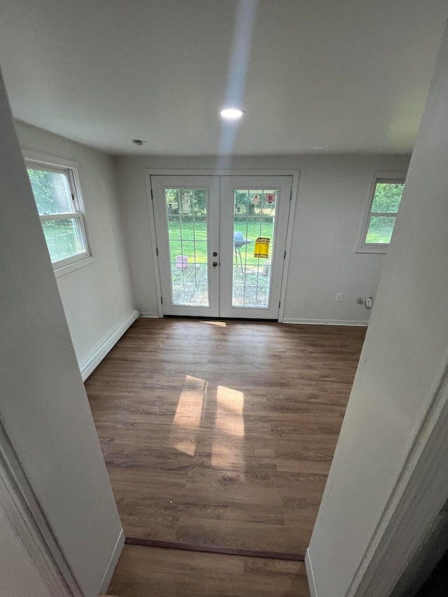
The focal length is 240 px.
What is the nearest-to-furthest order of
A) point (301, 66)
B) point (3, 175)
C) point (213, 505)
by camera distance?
point (3, 175) → point (301, 66) → point (213, 505)

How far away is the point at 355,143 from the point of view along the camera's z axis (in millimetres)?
2092

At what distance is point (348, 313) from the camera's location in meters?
3.40

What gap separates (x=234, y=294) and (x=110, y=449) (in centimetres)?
227

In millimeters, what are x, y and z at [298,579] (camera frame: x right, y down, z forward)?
(354, 1337, 1133)

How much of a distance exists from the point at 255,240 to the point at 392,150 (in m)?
1.64

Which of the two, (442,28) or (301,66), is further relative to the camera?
(301,66)

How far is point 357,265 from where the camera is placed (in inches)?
123

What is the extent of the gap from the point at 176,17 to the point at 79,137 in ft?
5.99

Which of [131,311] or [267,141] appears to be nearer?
[267,141]

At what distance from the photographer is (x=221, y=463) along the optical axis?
1641mm

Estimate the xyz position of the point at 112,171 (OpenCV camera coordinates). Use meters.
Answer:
(-1.35, -1.53, 2.88)

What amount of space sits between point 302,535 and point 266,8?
2.20 m

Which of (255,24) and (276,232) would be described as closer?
(255,24)

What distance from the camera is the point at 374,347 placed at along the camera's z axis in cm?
67

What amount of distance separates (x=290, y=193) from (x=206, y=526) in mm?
3095

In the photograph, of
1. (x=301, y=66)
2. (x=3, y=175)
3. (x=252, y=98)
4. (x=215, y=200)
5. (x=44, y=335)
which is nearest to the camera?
(x=3, y=175)

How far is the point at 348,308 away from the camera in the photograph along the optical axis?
11.1 feet

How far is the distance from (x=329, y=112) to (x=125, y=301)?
9.78 ft

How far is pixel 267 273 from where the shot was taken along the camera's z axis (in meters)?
3.27

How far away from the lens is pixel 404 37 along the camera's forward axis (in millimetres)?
742

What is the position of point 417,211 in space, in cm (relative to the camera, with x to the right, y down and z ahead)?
(41, -19, 51)

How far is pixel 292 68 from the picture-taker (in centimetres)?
92
